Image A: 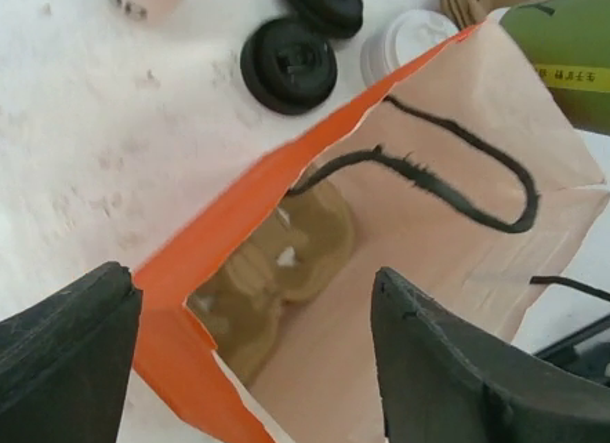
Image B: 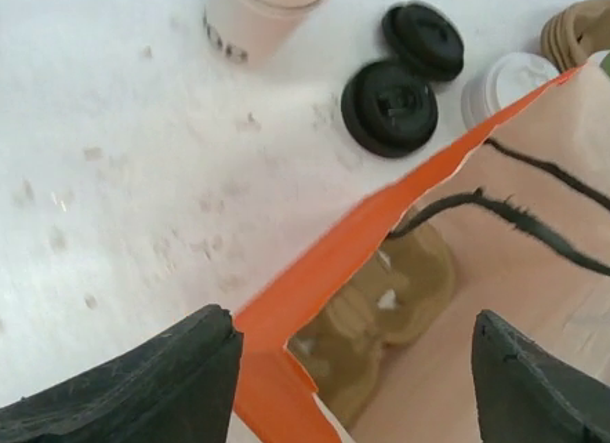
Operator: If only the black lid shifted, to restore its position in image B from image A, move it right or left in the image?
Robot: right
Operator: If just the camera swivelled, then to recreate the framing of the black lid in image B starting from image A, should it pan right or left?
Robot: left
